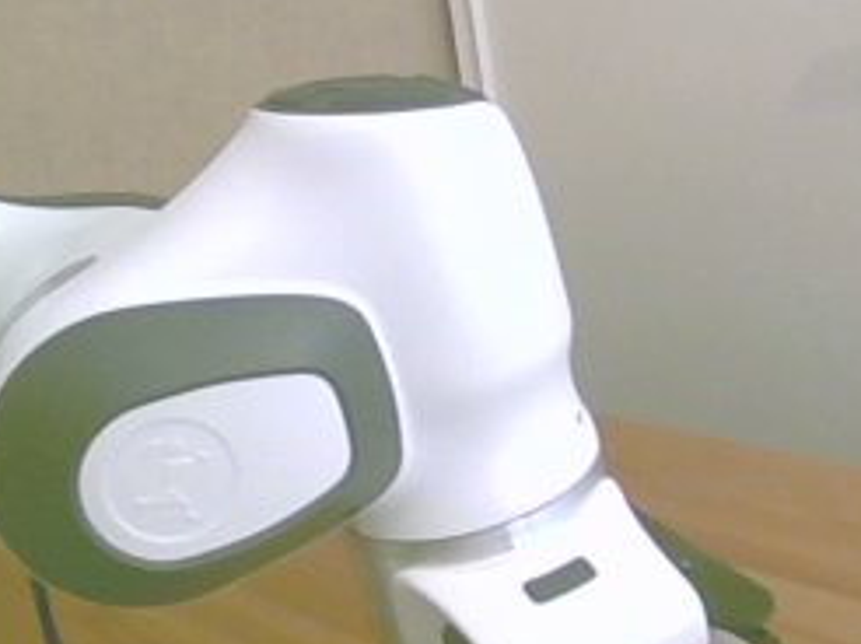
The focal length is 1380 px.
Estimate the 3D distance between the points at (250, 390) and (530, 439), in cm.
9.2
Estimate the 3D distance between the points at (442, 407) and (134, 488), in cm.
8.8
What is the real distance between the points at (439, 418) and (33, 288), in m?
0.130
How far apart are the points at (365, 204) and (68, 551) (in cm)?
11.9
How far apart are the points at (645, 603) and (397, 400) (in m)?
0.092
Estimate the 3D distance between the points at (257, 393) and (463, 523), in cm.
8.2
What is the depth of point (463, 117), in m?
0.393
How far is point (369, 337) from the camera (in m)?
0.376
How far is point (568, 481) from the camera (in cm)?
41.8
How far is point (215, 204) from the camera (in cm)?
38.4
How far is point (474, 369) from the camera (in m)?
0.395
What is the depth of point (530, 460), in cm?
41.1
